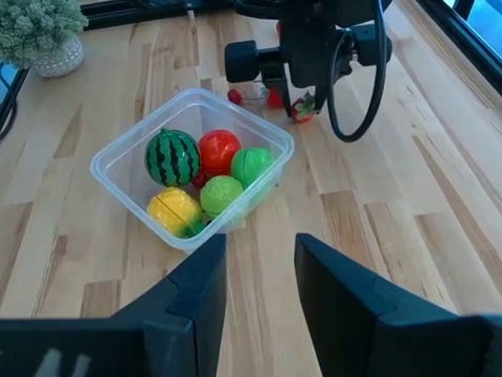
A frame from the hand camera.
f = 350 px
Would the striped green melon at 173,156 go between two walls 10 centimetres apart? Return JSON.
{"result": true}

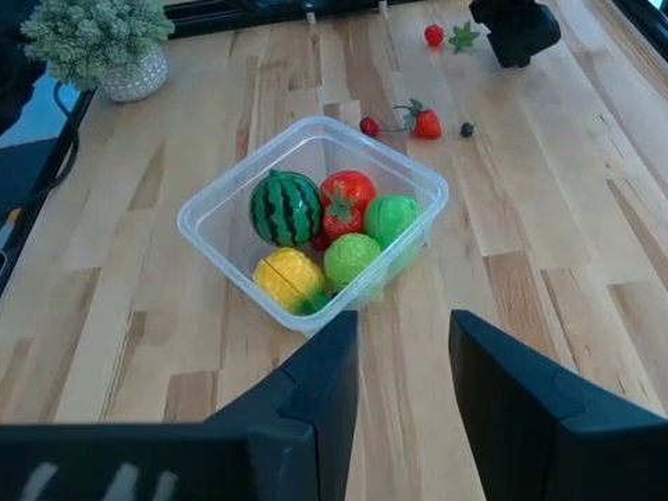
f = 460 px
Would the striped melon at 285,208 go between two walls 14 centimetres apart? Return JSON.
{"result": true}

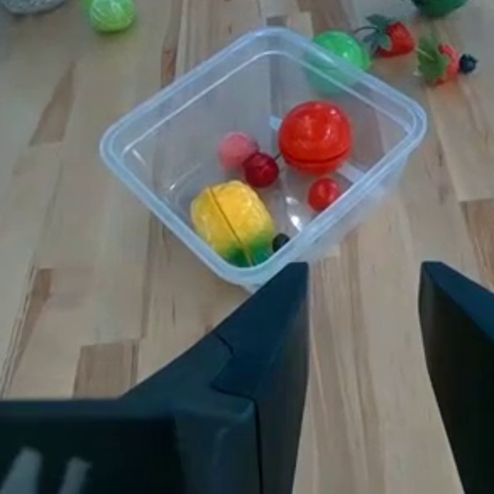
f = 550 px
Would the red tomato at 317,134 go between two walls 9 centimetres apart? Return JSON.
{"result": true}

